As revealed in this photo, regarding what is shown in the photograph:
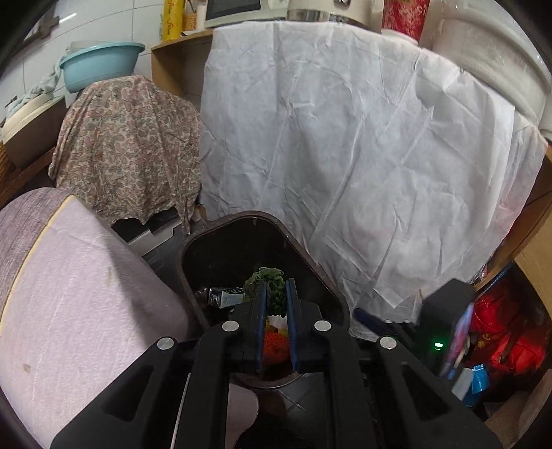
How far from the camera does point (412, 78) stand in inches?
7.41

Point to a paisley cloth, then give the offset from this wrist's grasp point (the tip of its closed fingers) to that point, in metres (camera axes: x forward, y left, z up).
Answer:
(131, 145), offset (0.395, 0.469, 0.312)

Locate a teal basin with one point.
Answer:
[100,62]

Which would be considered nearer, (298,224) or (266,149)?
(266,149)

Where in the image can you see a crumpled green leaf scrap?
[262, 275]

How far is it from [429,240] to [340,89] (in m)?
0.26

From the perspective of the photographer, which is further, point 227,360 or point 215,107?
point 215,107

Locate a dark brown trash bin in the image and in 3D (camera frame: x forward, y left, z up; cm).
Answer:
[242,218], at (41.4, 6.9, 2.6)

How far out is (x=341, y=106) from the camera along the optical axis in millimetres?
275

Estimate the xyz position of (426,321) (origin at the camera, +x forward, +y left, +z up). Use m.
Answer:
(0.097, -0.091, -0.055)

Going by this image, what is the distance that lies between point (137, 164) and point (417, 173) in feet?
2.50

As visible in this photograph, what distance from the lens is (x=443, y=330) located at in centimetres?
8.5

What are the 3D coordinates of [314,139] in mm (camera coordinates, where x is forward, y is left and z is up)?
(331, -63, 156)

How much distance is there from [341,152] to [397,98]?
0.13m

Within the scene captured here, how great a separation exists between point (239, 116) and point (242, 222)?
240mm

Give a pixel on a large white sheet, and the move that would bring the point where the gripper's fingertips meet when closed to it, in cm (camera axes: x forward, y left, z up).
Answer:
(345, 138), offset (16.2, -10.6, 17.8)

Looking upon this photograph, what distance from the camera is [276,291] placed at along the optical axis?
12.4 cm

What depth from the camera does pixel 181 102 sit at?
0.63 m

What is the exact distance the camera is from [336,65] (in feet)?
0.81

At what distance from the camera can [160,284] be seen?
0.27 m

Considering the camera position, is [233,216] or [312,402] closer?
[233,216]

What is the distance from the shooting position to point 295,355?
0.209 feet
